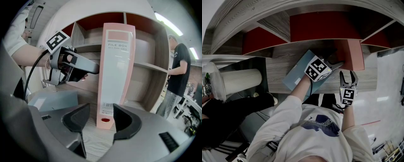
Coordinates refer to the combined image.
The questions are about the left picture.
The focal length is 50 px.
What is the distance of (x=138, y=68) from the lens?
27.1cm

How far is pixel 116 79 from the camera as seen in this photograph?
82mm

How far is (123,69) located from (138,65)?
220 millimetres

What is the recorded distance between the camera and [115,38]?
0.217 ft

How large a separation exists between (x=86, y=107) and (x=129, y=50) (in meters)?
0.137

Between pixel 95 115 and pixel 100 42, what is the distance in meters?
0.471

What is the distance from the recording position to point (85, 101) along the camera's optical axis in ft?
0.976

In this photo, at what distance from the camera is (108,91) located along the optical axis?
94mm

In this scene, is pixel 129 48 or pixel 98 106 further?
pixel 98 106

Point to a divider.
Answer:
[161,69]

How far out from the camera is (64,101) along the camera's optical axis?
0.636 ft

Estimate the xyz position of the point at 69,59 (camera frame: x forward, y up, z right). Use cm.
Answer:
(10.0, 5.2, -7.9)

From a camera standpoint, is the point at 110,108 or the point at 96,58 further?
the point at 96,58

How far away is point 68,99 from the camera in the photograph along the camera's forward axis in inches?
8.69

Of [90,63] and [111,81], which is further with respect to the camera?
[90,63]

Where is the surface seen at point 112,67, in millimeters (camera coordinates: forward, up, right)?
(73, 20, 17)

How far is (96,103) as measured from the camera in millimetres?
299
